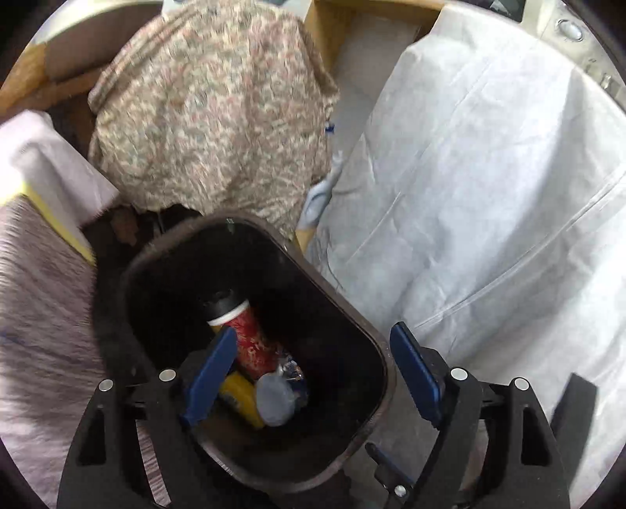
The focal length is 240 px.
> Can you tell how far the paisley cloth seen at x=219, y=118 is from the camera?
14.9 inches
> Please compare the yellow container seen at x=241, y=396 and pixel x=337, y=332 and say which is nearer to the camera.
pixel x=337, y=332
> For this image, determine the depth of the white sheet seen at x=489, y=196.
7.8 inches
